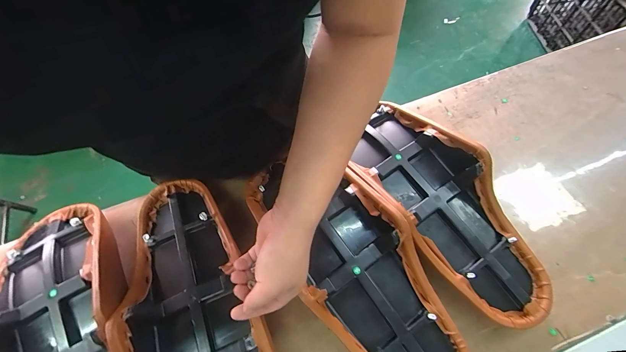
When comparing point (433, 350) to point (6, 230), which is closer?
point (433, 350)

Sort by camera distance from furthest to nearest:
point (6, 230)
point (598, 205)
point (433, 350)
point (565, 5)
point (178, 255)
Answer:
point (565, 5)
point (6, 230)
point (598, 205)
point (178, 255)
point (433, 350)

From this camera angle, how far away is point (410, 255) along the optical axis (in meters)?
0.44

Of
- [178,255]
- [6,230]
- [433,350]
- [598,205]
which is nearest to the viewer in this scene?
[433,350]

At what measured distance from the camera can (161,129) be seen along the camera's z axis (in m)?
0.45

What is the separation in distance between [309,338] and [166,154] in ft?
1.20

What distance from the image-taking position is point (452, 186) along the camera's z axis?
50.8cm

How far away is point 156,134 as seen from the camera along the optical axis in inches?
17.75

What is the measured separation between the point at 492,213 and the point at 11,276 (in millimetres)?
797

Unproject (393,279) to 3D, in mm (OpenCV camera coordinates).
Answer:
(123, 159, 456)

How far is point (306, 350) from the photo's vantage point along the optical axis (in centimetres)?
46.1

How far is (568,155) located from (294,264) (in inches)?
21.15

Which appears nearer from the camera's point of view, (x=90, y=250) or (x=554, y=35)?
(x=90, y=250)

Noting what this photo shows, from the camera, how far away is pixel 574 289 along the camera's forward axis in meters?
0.47

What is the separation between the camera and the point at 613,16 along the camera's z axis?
1.34 meters

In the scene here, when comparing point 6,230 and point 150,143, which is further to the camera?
point 6,230

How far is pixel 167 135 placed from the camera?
1.500 ft

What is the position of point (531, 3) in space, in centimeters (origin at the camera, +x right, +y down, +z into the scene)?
(138.8, -109.7, 188.3)

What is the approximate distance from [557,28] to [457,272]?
6.419 feet

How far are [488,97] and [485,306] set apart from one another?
1.513 ft

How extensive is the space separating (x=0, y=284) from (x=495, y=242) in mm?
780

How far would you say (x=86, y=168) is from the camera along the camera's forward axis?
155.1 cm

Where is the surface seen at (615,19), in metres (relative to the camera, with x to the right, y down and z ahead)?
(1.309, -0.678, 1.283)
